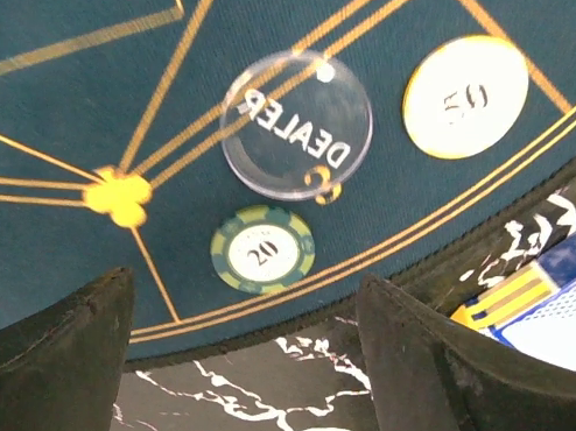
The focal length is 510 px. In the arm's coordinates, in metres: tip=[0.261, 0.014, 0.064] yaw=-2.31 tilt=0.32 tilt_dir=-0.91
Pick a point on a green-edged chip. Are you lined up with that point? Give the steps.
Green-edged chip: pixel (261, 241)
Spot straight below the gripper: (237, 205)
Error right in the image ≈ 0.008 m
Error up in the image ≈ -0.015 m
Image right, in the arm's axes = (cos(yaw), sin(yaw)) = (cos(-2.31), sin(-2.31)) = (-0.674, -0.739)
Image up, in the arm's axes = (-sin(yaw), cos(yaw)) = (0.739, -0.674)
Move = error right · image right + error up · image up = 0.008 · (-0.674, -0.739) + (-0.015) · (0.739, -0.674) = (-0.016, 0.004) m
Target = tip + move = (0.261, 0.014) + (-0.016, 0.004) = (0.245, 0.018) m
Length of the move = √((-0.016)² + 0.004²) = 0.016 m
Lined up (within 0.02 m)? 0.016 < 0.02, so yes
